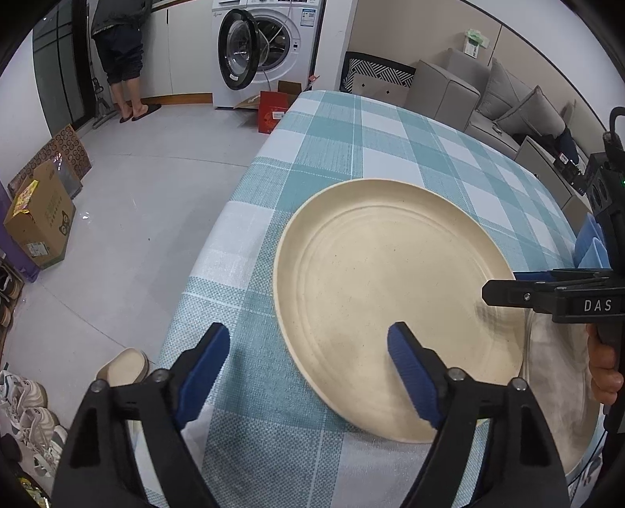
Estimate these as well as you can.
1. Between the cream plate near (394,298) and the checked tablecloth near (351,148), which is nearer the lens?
cream plate
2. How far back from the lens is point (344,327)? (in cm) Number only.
14.1
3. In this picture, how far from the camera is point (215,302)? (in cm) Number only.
14.2
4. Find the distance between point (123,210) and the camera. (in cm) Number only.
75.0
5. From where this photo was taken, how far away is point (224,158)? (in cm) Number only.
98.7
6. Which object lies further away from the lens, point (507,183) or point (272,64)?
point (272,64)
